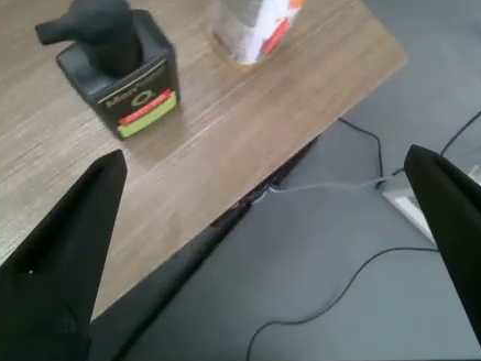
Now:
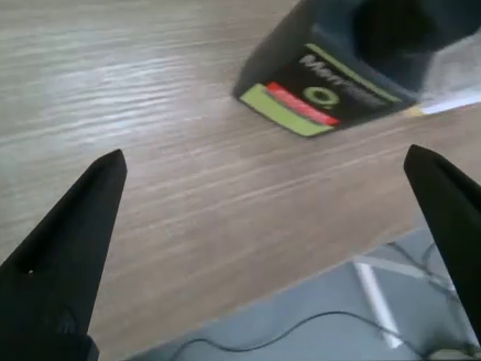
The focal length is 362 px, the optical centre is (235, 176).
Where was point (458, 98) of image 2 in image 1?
[254, 44]
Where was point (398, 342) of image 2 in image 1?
hidden
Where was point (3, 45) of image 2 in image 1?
out of view
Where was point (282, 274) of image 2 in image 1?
[180, 233]
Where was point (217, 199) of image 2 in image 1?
hidden
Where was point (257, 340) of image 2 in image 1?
[320, 304]
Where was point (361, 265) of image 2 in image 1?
[396, 200]
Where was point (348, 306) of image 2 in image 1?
[398, 242]
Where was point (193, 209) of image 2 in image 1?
hidden
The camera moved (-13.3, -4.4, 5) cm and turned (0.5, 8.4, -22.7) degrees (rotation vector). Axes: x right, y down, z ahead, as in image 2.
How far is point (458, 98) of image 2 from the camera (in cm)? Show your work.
Match in image 1: (254, 44)
Lens distortion: small
Without the rotation = (254, 44) rotated by (-0.5, -8.4, 22.7) degrees = (251, 55)
Shift in x = 251 − 458 = -207 px
Pixels from centre = 251 − 235 = 16 px
Depth = (focal length × move right − pixels from centre × move ahead) ÷ shift = (362 × (-13.3) − 16 × 5) ÷ (-207) = (-4814.6 − 80) ÷ (-207) = -4894.6 ÷ (-207) = 23.6 cm
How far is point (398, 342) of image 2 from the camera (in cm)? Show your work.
Match in image 1: hidden, so can't triangulate
Depth ≈ 121.2 cm
